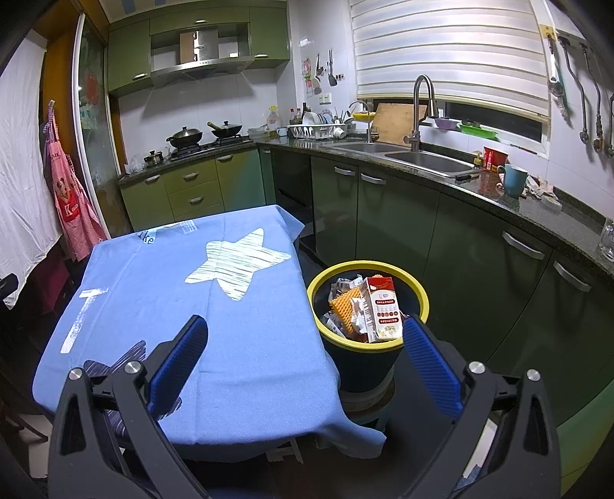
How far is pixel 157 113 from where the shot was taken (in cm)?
168.6

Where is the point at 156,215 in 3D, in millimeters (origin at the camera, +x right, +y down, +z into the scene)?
(-1255, -313, 1714)

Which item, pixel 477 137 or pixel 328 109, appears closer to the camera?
pixel 477 137

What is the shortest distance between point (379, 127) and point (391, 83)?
35.1cm

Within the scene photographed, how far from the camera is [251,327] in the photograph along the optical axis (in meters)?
0.324

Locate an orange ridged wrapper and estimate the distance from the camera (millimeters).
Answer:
(344, 307), 419 millimeters

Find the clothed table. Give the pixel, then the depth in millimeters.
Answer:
[173, 276], 437 millimeters

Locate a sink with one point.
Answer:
[422, 159]

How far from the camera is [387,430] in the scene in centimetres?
67.5

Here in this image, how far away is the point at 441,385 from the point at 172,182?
6.770 ft

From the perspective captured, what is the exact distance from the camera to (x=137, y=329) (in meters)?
0.316

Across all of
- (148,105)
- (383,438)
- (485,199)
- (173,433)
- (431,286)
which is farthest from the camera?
(148,105)

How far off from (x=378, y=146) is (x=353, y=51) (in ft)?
3.035

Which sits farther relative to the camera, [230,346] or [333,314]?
[333,314]

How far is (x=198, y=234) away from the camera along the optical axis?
577mm

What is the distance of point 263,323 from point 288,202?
1.485 metres

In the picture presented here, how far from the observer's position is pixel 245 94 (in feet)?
6.700

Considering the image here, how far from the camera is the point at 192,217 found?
1896 mm

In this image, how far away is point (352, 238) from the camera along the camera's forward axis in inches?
45.84

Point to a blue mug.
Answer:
(512, 180)

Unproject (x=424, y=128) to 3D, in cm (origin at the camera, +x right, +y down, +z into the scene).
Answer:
(68.9, -71.0, 109.2)
